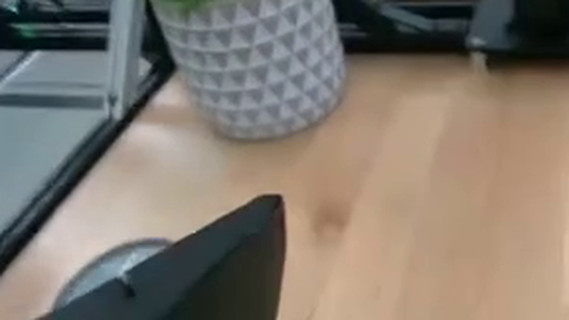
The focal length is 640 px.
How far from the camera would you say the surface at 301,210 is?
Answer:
45.8 cm.
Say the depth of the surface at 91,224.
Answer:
Its depth is about 51.1 cm.
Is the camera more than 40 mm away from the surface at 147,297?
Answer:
yes
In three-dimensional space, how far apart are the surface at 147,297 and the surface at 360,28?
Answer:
Estimated: 52.4 cm.
